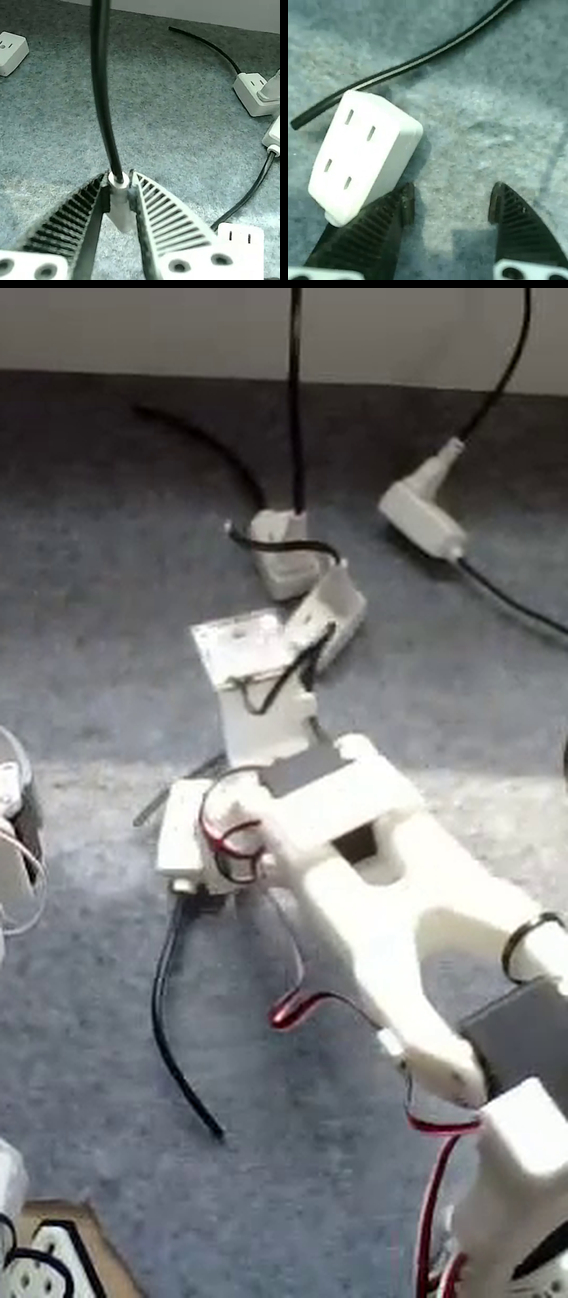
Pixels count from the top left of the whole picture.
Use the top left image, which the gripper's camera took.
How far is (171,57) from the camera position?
1.079 ft

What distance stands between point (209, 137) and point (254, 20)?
0.719 ft

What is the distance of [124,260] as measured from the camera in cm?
18.7

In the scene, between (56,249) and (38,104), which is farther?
(38,104)

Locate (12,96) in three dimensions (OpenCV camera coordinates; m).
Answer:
(-0.130, -0.044, 0.263)

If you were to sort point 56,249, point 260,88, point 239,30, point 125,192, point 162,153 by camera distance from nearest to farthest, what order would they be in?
point 56,249 < point 125,192 < point 162,153 < point 260,88 < point 239,30

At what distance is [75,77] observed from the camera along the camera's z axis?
0.951ft

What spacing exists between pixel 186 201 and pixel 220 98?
0.440 feet

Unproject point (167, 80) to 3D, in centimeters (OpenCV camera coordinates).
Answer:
(3.1, -6.9, 30.5)

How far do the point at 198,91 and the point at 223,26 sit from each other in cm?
14.8

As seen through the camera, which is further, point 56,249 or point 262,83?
point 262,83

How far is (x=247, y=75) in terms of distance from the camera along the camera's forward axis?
11.65 inches

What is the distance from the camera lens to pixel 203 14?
375 mm

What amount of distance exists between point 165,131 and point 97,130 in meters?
0.07

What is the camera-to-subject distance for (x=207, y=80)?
1.025ft

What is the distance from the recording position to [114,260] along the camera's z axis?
0.610ft

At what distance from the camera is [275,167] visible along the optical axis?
25.2cm
